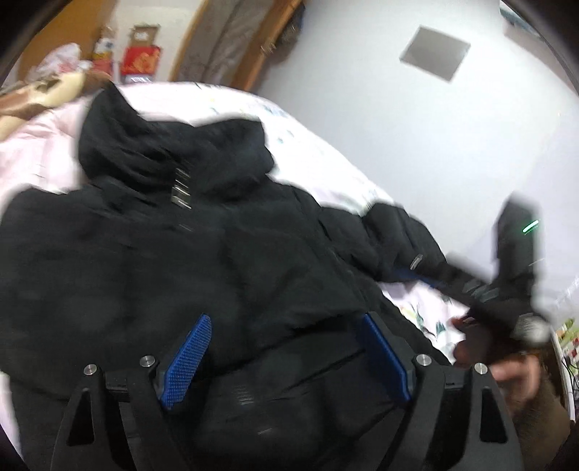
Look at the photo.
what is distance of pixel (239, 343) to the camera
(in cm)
~16.6 cm
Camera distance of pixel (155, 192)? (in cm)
~22.2 cm
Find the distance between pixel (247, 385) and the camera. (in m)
~0.151 m
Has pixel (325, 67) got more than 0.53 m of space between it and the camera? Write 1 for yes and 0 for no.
1
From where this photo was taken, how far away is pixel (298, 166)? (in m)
~0.465 m
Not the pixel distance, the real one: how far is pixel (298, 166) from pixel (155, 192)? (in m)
~0.325 m
